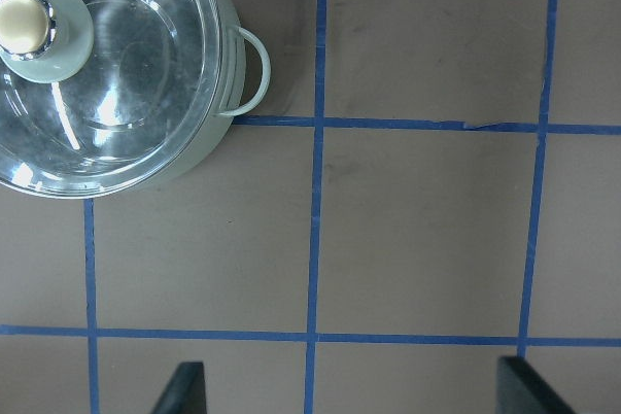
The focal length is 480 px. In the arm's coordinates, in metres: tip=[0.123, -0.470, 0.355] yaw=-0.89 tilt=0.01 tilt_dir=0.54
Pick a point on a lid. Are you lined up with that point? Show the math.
Lid: at (104, 89)
Where the gripper would land: (323, 219)
Error right in the image: about -0.184 m
Error up in the image: about 0.129 m
Image right, in the arm's axes = (cos(yaw), sin(yaw)) = (cos(-0.89), sin(-0.89)) = (0.629, -0.777)
Image up, in the arm's axes = (-sin(yaw), cos(yaw)) = (0.777, 0.629)
Move = error right * image right + error up * image up = -0.184 * (0.629, -0.777) + 0.129 * (0.777, 0.629) = (-0.016, 0.224) m
Goal = tip + move = (0.123, -0.470) + (-0.016, 0.224) = (0.107, -0.246) m
Distance to move = sqrt((-0.016)^2 + 0.224^2) = 0.225 m
Lined up (within 0.02 m)? 0.225 >= 0.02, so no
